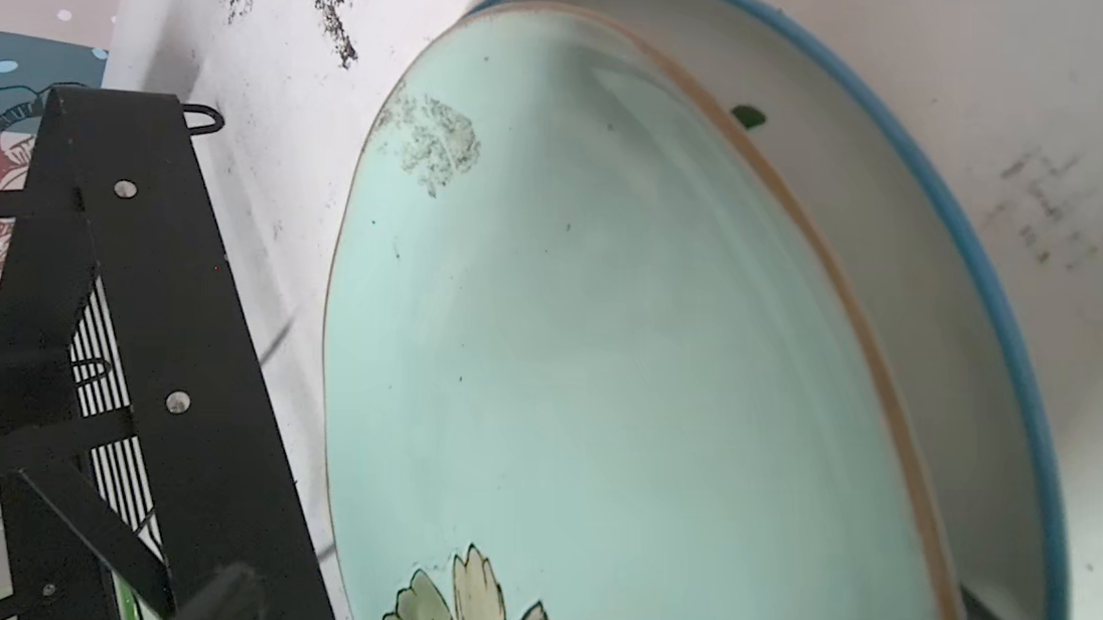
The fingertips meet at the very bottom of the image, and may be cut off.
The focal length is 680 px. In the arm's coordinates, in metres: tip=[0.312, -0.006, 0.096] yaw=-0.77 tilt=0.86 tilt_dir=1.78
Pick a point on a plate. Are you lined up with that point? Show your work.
Plate: at (649, 586)
Where the gripper would land if it went straight down: (824, 441)
Error right in the image ≈ -0.014 m
Error up in the image ≈ -0.017 m
Image right, in the arm's axes = (cos(yaw), sin(yaw)) = (cos(-0.77), sin(-0.77)) = (0.718, -0.696)
Image up, in the arm's axes = (-sin(yaw), cos(yaw)) = (0.696, 0.718)
Move = error right × image right + error up × image up = -0.014 × (0.718, -0.696) + (-0.017) × (0.696, 0.718) = (-0.022, -0.002) m
Goal = tip + move = (0.312, -0.006) + (-0.022, -0.002) = (0.290, -0.008) m
Length of the move = √((-0.022)² + (-0.002)²) = 0.022 m
Lined up (within 0.02 m)? 0.022 ≥ 0.02, so no
